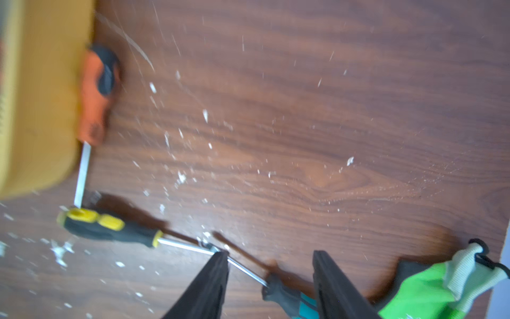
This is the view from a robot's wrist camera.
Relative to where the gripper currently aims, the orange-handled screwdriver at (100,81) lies 150 mm to the left and 75 mm up.
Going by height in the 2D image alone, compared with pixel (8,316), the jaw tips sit higher.
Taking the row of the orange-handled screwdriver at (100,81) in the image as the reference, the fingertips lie below it.
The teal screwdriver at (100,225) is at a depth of 170 mm.
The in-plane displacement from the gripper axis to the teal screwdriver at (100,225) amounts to 157 mm to the left and 40 mm down.
